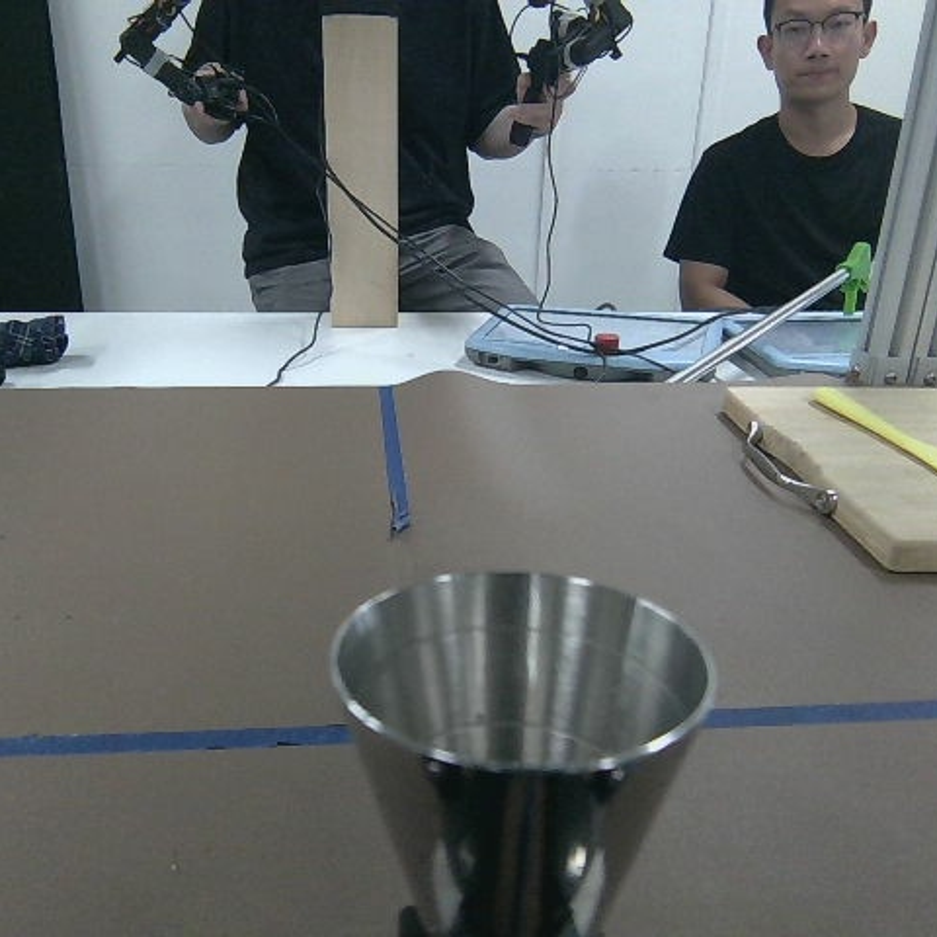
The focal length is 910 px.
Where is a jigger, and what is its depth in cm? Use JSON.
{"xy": [526, 707], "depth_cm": 20.8}
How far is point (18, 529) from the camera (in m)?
0.461
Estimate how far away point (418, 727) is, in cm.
20.1
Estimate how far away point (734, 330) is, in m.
1.168
